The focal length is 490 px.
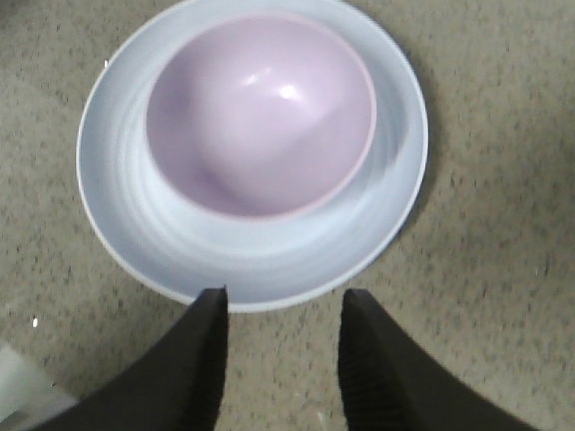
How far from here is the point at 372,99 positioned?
0.876ft

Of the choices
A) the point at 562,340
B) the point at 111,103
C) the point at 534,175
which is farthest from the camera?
the point at 111,103

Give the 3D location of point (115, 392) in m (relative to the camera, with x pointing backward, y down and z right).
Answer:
(-0.073, 0.026, -0.025)

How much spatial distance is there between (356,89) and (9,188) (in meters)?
0.246

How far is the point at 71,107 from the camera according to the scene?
0.356 m

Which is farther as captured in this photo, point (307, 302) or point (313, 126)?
point (313, 126)

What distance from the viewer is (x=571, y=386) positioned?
10.48 inches

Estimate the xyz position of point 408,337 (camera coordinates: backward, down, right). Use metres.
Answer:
(-0.093, 0.023, 0.023)

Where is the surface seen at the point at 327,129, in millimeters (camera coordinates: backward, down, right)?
(-314, -55, 26)

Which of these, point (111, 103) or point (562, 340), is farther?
point (111, 103)

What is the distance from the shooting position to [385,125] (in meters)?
0.303

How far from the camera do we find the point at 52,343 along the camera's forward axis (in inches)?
12.16

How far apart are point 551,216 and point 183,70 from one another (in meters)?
0.237

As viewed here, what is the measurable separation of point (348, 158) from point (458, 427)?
0.231 m

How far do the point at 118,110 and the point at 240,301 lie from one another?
0.506ft

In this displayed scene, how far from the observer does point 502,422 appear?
6.8cm

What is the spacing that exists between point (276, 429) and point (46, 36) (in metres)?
0.328

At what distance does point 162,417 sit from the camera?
0.066 meters

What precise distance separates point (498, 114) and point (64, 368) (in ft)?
1.029

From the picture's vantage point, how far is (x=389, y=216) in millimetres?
282

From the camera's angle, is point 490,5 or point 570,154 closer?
point 570,154

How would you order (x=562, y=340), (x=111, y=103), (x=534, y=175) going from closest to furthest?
1. (x=562, y=340)
2. (x=534, y=175)
3. (x=111, y=103)

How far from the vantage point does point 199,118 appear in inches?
12.47
